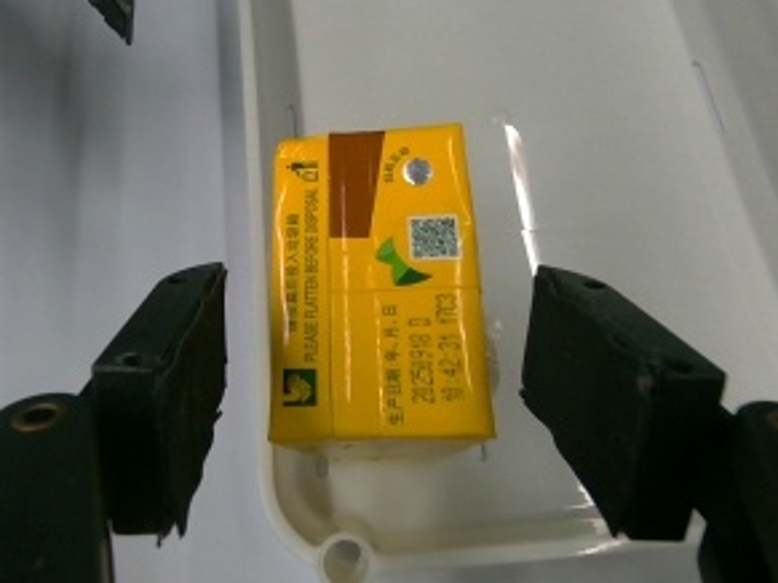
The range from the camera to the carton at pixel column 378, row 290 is 11 cm.
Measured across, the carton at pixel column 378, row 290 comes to 4 cm.
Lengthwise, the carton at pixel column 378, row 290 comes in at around 6 cm.
